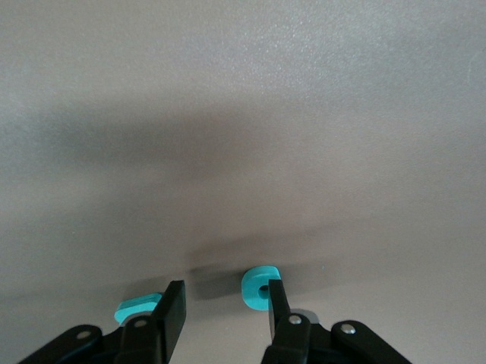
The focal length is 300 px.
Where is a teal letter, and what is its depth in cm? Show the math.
Position in the image: (260, 286)
Endpoints: (249, 307), (266, 265)
Size in the image = √((266 − 249)² + (307 − 265)²) = 45 px
Physical size ≈ 2.5 cm
Depth = focal length × physical size / size in the image = 300 × 2.5 / 45 = 16.7 cm
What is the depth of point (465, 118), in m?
0.147
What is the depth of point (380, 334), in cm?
18.7
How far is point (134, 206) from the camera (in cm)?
15.0
